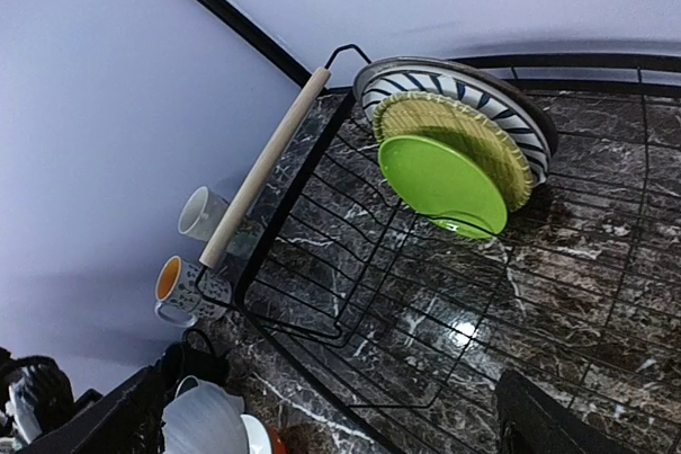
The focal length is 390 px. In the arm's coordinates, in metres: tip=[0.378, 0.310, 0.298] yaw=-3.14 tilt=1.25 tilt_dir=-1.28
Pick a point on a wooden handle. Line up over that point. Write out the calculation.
Wooden handle: at (257, 177)
Where the gripper would land: (543, 422)
Gap right in the picture ~ -0.174 m
Gap up in the picture ~ 0.251 m
Picture right, in the arm's axes = (cos(yaw), sin(yaw)) = (cos(-3.14), sin(-3.14)) = (-1.000, -0.002)
Picture up, in the arm's axes = (-sin(yaw), cos(yaw)) = (0.002, -1.000)
Move = gap right * picture right + gap up * picture up = -0.174 * (-1.000, -0.002) + 0.251 * (0.002, -1.000) = (0.175, -0.251) m
New position = tip + move = (0.378, 0.310) + (0.175, -0.251) = (0.553, 0.059) m
Distance to move = sqrt(0.175**2 + (-0.251)**2) = 0.306 m
Already lined up (within 0.02 m)? 0.306 >= 0.02, so no
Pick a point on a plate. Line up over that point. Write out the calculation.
Plate: at (435, 178)
Where the gripper would land: (543, 422)
Gap right in the picture ~ -0.031 m
Gap up in the picture ~ 0.243 m
Picture right, in the arm's axes = (cos(yaw), sin(yaw)) = (cos(-3.14), sin(-3.14)) = (-1.000, -0.002)
Picture up, in the arm's axes = (-sin(yaw), cos(yaw)) = (0.002, -1.000)
Move = gap right * picture right + gap up * picture up = -0.031 * (-1.000, -0.002) + 0.243 * (0.002, -1.000) = (0.031, -0.243) m
New position = tip + move = (0.378, 0.310) + (0.031, -0.243) = (0.409, 0.067) m
Distance to move = sqrt(0.031**2 + (-0.243)**2) = 0.245 m
Already lined up (within 0.02 m)? 0.245 >= 0.02, so no
